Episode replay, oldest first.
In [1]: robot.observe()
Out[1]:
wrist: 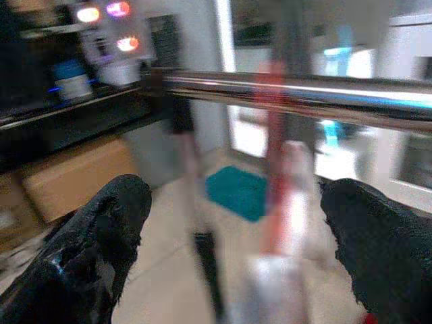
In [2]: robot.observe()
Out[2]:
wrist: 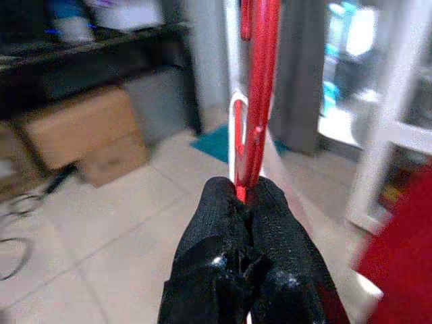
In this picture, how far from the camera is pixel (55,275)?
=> approx. 0.988 metres
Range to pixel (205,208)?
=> approx. 0.074 metres
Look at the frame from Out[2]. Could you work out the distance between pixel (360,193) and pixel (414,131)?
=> approx. 0.279 metres
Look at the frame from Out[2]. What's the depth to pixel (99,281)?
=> approx. 0.944 metres
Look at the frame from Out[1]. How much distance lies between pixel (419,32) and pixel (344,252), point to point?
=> approx. 0.658 metres
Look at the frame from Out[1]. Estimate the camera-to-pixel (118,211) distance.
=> approx. 0.079 metres
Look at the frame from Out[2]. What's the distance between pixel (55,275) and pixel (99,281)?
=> approx. 0.185 metres
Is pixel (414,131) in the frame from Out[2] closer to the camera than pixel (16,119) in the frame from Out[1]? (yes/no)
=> yes
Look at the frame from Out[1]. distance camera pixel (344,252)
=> approx. 0.090 metres
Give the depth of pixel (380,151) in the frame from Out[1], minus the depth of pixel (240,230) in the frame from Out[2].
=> 0.657 metres
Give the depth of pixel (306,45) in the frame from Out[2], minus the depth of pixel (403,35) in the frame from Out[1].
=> 0.505 metres
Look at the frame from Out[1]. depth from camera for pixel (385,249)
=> approx. 0.072 metres
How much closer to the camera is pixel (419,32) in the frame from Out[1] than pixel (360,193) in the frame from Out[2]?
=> 0.378 metres
